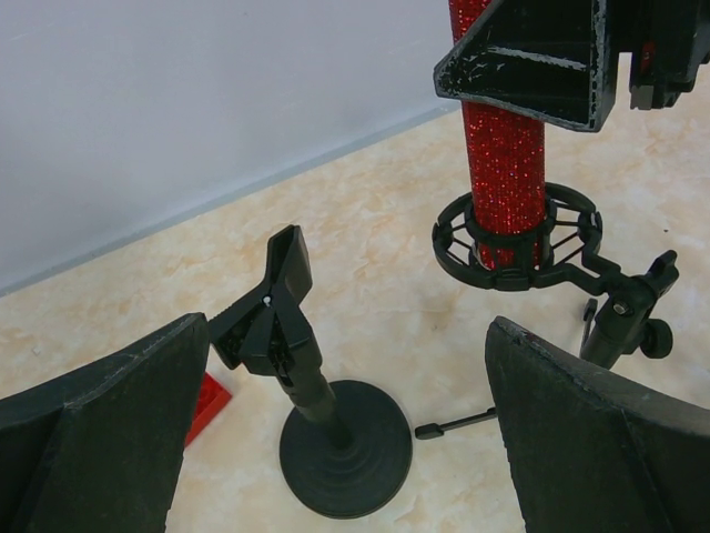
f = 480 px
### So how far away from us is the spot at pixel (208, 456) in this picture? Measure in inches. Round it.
Roughly 16 inches from the viewpoint.

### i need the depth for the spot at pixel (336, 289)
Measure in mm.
Estimated at 492 millimetres.

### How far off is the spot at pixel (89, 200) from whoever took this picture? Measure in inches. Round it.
22 inches, roughly.

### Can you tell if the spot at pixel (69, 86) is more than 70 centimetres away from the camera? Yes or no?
No

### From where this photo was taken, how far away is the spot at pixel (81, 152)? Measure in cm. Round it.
Estimated at 51 centimetres.

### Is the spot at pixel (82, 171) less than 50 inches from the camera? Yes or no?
Yes

